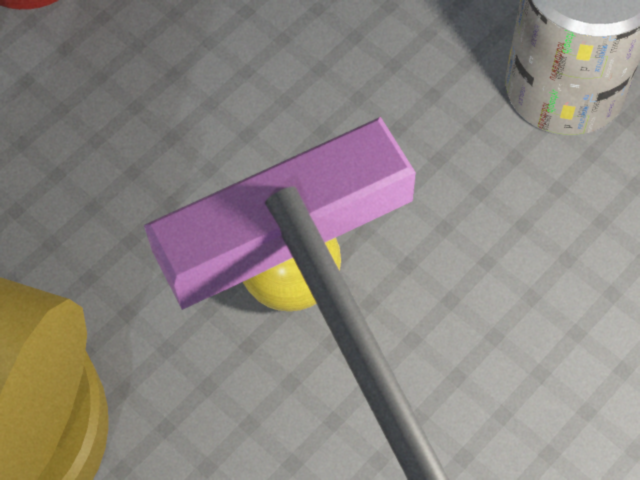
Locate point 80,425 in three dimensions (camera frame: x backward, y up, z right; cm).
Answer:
(-65.4, -9.6, -12.4)

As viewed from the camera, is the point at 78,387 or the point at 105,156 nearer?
the point at 78,387

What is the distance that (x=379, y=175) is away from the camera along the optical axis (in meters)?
0.428

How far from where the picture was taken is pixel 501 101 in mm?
776

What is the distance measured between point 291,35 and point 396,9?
0.069 m

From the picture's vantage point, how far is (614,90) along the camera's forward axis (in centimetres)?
72.4

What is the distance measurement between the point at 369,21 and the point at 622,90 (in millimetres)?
169

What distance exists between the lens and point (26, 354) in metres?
0.558

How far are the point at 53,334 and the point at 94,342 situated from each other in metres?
0.129

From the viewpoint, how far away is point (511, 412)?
68.8 cm

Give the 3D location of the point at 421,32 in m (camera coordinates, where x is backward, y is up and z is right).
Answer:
(-0.800, 0.131, 0.064)

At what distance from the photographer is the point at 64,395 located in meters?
0.624

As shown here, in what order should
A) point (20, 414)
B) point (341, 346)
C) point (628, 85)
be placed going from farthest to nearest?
point (628, 85)
point (20, 414)
point (341, 346)

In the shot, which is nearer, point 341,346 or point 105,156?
point 341,346

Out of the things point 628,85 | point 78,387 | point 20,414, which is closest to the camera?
point 20,414

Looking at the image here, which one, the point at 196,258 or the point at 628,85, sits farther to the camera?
the point at 628,85

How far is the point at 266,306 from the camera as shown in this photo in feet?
2.359

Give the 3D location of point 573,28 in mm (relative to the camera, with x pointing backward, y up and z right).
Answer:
(-669, 112, 134)

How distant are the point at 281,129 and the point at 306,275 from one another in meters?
0.364

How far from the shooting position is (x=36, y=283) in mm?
729

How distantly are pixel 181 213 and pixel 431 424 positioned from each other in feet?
0.996

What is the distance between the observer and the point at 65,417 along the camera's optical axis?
2.083 feet

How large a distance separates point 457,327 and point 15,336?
0.262 meters
